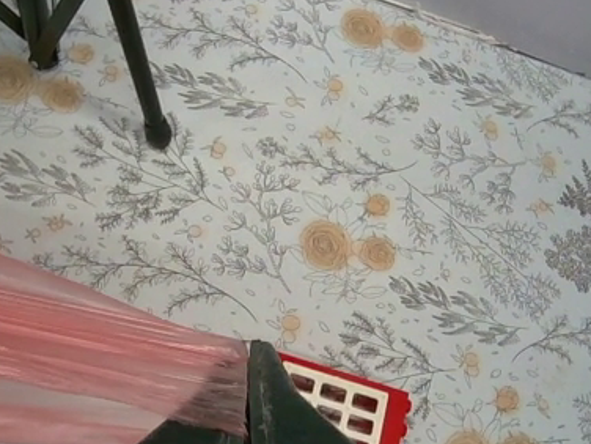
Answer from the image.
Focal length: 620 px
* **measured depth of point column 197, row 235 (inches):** 17
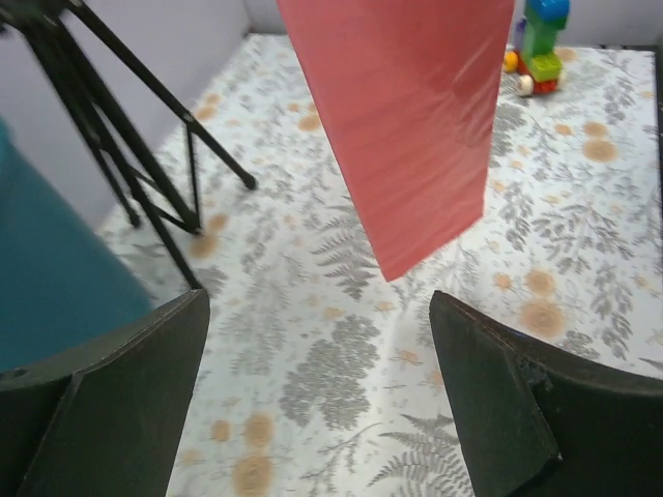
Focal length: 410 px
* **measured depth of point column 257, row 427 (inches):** 16
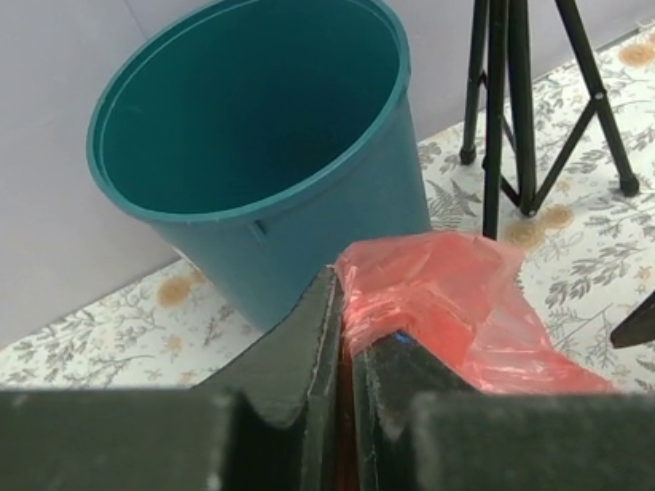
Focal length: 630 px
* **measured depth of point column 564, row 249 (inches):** 24
